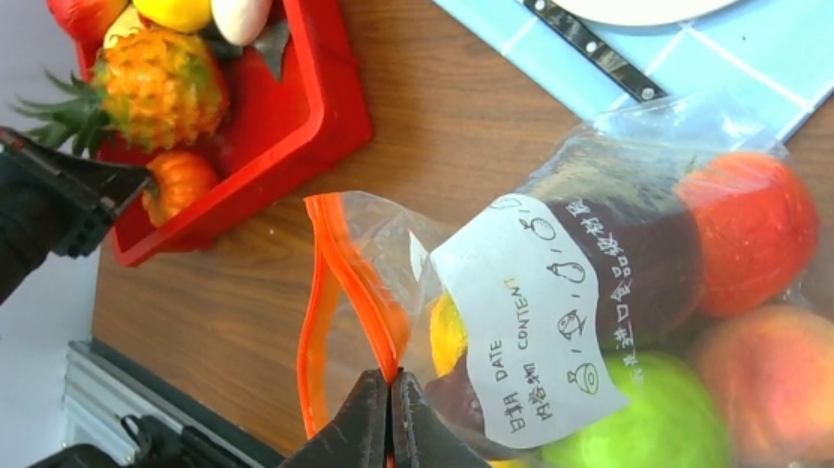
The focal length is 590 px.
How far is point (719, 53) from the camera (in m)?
0.316
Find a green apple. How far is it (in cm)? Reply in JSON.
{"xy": [662, 447], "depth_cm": 23.0}
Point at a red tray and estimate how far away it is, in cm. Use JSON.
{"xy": [315, 117], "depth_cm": 39.5}
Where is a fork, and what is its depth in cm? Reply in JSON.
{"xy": [566, 24], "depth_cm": 35.7}
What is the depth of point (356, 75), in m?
0.459
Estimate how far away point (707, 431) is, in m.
0.240
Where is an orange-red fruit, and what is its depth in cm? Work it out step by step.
Pixel: (752, 207)
Edges: (738, 153), (766, 301)
Size in the image = √((766 − 738)² + (301 − 153)²) = 151 px
True size ≈ 6.8 cm
Distance from the camera = focal length × true size / size in the image = 590 × 6.8 / 151 = 26.6 cm
